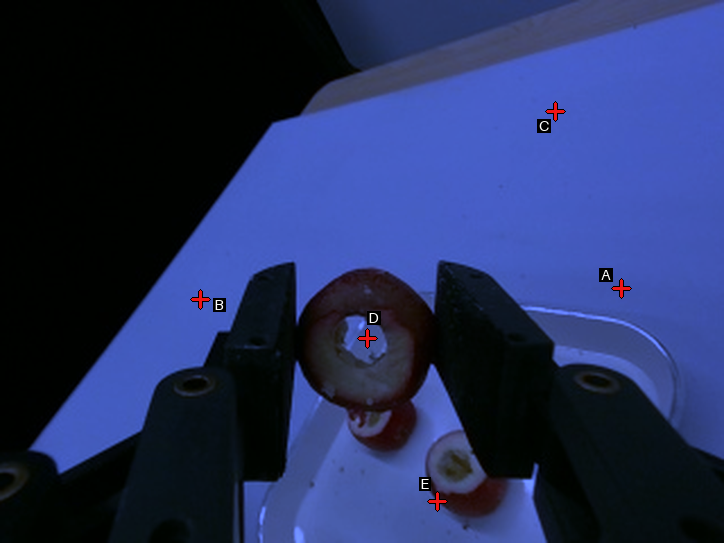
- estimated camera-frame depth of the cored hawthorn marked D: 276 mm
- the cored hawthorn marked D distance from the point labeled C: 188 mm
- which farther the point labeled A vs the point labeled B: The point labeled B
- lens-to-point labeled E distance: 207 mm
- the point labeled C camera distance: 320 mm
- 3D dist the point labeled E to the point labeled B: 307 mm
